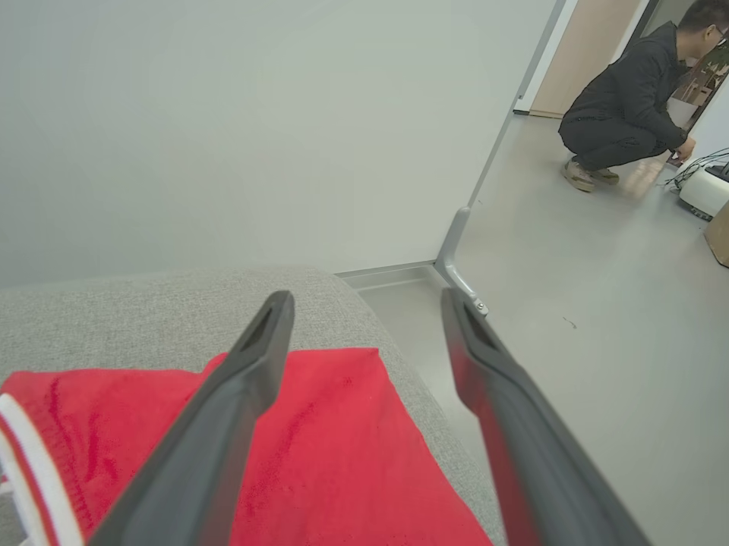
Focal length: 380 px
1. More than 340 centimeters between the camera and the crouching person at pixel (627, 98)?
nope
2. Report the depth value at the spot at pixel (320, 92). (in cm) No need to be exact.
60 centimeters
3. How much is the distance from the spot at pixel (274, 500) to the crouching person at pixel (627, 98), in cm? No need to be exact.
241 centimeters
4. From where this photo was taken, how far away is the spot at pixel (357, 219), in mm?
809 millimeters
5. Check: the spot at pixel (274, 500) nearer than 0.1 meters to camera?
nope
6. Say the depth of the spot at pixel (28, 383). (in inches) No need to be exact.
6 inches
